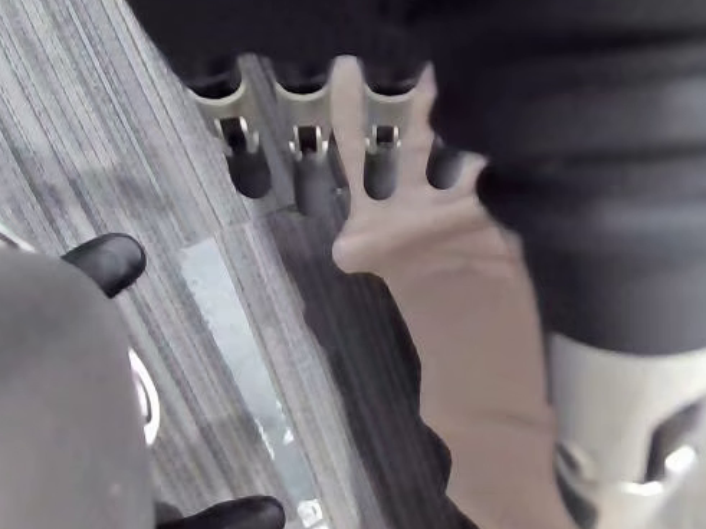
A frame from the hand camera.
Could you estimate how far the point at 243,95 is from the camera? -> Roughly 12.9 centimeters
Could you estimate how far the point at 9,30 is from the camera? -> Roughly 49.5 centimeters
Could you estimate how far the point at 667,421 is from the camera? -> Roughly 6.6 centimeters
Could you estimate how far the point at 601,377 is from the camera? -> Roughly 6.5 centimeters
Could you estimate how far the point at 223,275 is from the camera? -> Roughly 59.0 centimeters
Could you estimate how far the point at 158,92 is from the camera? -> Roughly 55.4 centimeters
